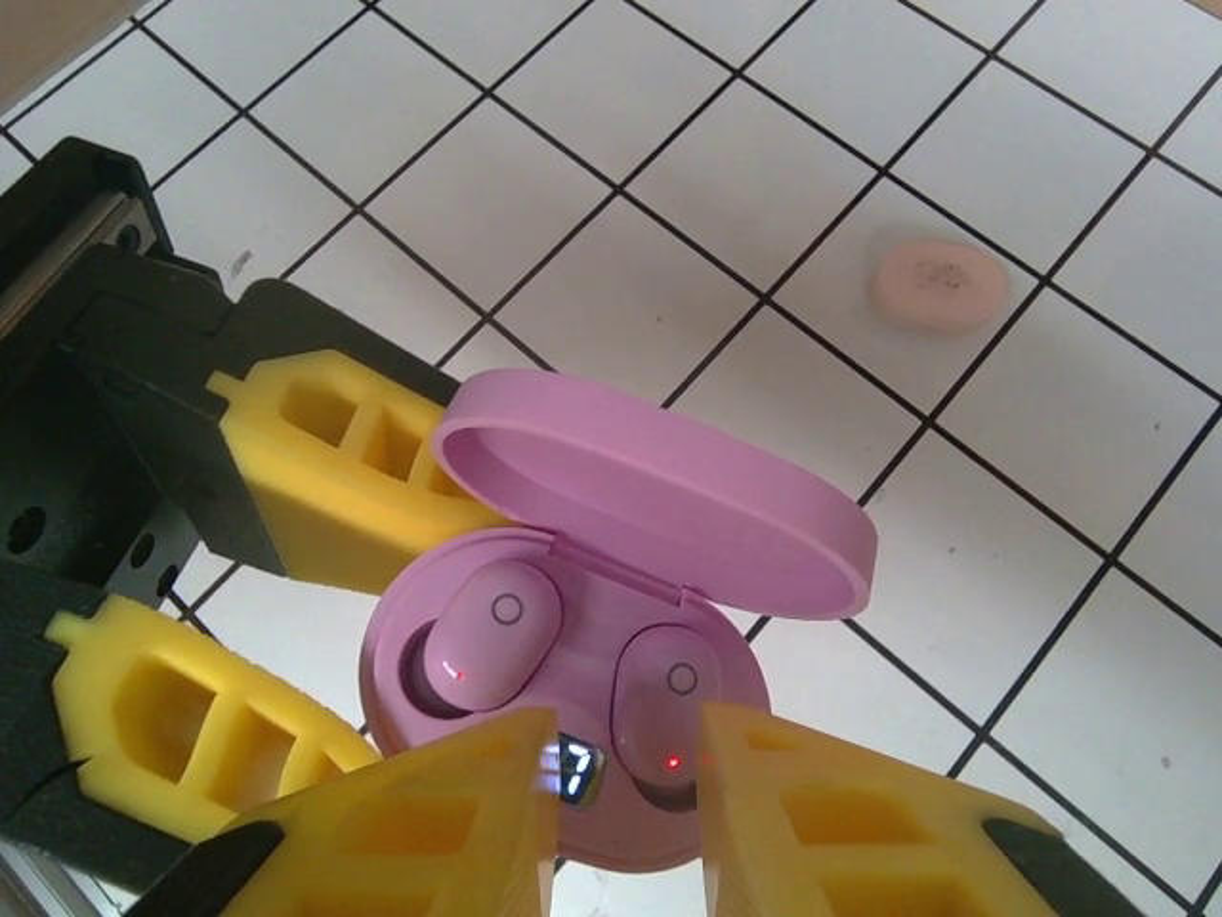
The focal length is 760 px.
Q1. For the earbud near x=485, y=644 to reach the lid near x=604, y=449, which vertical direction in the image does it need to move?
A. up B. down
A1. A

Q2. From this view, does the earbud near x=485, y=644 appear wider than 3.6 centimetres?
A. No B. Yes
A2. A

